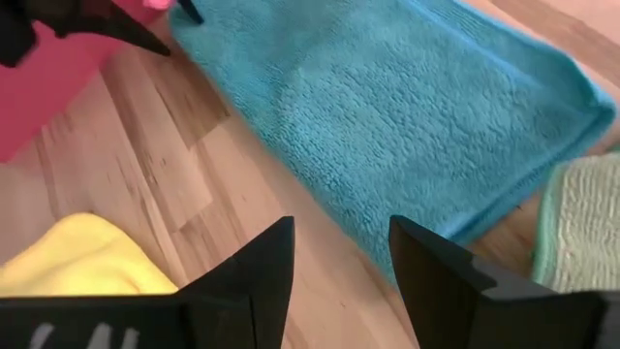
Q1. Report the distance the yellow towel near (84, 261) lies ahead of the fingertips along the gripper's heading. I need it in centimeters. A rough figure will do.
A1. 8 cm

Q2. What is the remaining forward travel for the fingers to reach the teal towel near (418, 110)? I need it in centimeters. A rough figure will do.
A2. 10 cm

Q3. Left or right of the claw is the yellow towel near (84, 261)?
A3. left

Q4. Across and up/down, how far is the teal towel near (418, 110) from where the TCP is pointing? I need it in centimeters. A rough figure will do.
A4. right: 5 cm; up: 3 cm

